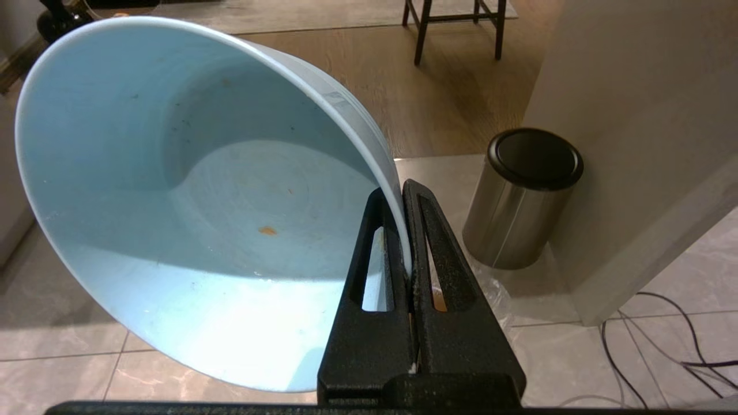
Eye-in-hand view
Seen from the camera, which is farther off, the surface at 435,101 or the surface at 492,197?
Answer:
the surface at 435,101
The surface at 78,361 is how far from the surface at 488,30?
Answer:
212.5cm
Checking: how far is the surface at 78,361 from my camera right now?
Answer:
85.5cm
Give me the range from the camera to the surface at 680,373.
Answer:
80.9cm
